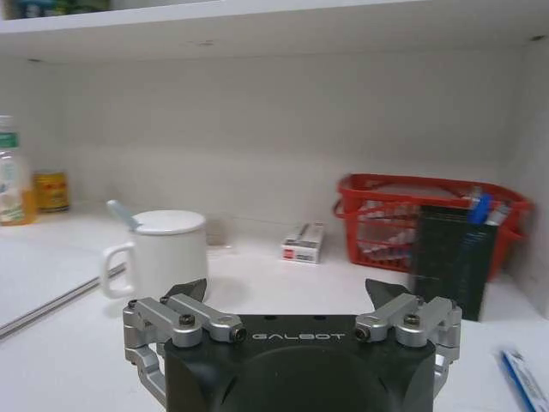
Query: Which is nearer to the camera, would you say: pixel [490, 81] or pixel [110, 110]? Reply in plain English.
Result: Pixel [490, 81] is in front.
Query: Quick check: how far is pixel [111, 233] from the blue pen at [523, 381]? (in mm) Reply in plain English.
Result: It's about 607 mm.
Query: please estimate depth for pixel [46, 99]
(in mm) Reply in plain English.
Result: It's roughly 790 mm from the lens.
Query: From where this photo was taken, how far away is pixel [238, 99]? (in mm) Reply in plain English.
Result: About 671 mm.
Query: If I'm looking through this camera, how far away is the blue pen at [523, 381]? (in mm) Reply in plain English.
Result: Estimated at 259 mm.
